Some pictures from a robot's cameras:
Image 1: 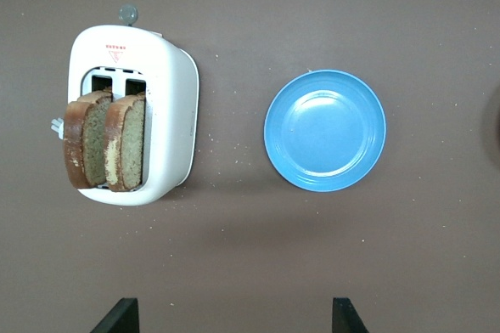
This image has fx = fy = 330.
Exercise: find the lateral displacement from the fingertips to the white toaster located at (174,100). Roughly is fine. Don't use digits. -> left: nine centimetres
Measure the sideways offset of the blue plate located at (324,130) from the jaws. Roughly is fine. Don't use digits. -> right: twelve centimetres
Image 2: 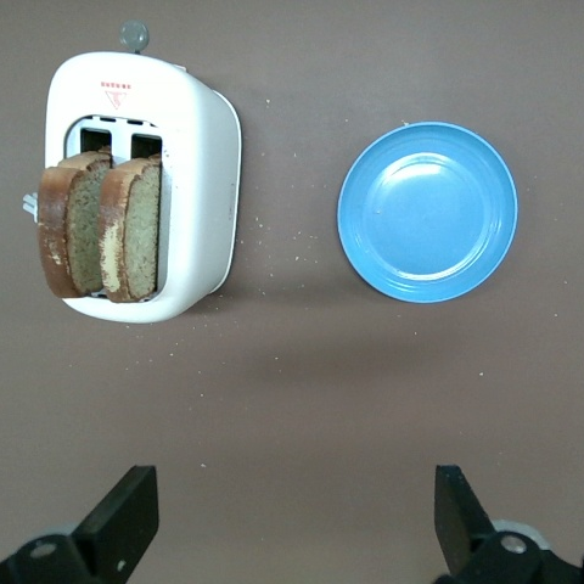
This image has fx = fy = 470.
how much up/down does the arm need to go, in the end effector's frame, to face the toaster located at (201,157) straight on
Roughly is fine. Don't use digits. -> up: sixteen centimetres
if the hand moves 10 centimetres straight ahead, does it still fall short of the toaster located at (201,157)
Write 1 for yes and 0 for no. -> 1
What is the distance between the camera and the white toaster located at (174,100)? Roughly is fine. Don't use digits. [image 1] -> forty-one centimetres
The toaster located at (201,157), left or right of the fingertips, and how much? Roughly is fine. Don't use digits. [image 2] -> left: nine centimetres
